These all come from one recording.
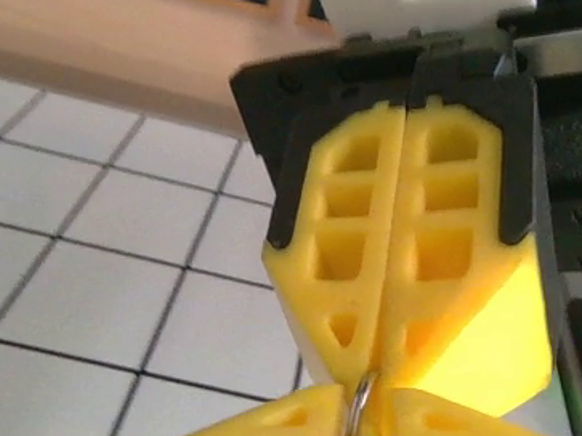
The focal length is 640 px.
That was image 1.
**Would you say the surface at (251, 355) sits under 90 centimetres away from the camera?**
Yes

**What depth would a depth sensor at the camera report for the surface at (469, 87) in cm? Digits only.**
12.6

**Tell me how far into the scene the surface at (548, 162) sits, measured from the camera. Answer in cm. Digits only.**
15.1

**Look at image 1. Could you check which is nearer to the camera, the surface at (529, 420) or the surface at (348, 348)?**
surface at (348, 348)

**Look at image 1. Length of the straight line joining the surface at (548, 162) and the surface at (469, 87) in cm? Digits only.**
3.9

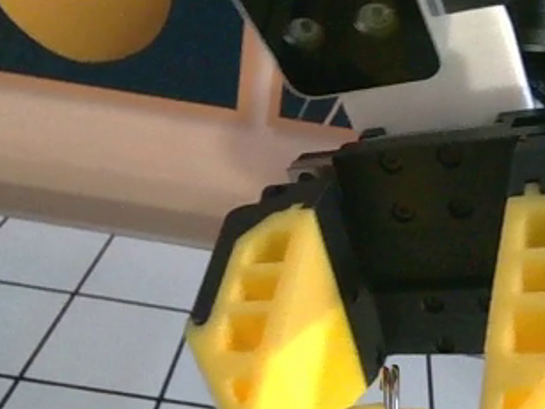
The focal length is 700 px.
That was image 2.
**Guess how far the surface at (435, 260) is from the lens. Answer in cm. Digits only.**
19.4

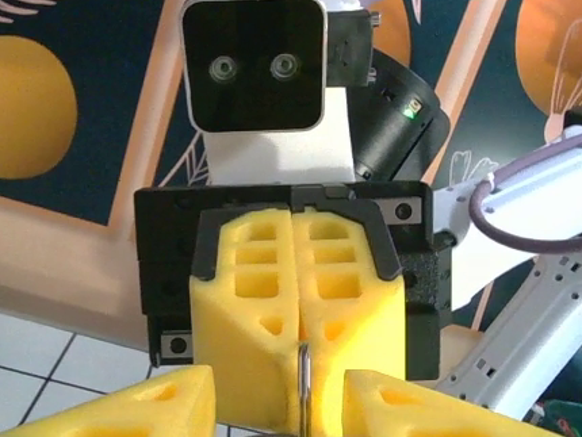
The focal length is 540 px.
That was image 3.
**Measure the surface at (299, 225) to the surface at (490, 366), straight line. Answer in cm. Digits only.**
34.3

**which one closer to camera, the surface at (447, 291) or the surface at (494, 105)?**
surface at (447, 291)

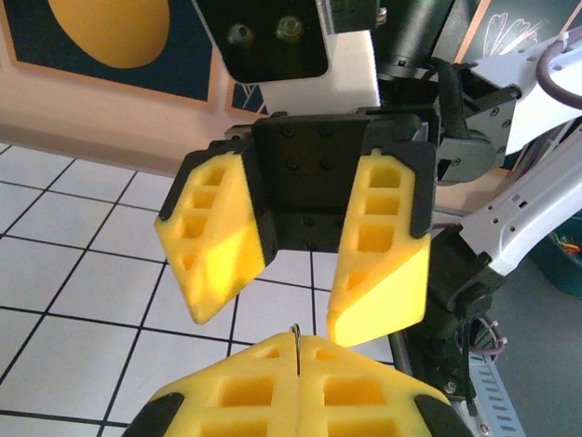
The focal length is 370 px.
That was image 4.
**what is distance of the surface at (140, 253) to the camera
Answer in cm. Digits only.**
48.4

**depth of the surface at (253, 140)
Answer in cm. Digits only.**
15.5

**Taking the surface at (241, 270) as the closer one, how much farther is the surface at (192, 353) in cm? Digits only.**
24.8

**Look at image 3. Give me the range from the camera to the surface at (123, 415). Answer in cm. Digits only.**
7.3

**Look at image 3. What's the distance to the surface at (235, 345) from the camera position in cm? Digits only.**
11.2

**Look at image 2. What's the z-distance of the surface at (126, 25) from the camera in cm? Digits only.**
68.7

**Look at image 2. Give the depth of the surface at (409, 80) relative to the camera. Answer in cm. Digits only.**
17.1

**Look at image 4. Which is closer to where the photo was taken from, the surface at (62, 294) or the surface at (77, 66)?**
surface at (62, 294)

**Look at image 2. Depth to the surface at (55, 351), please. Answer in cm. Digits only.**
55.6

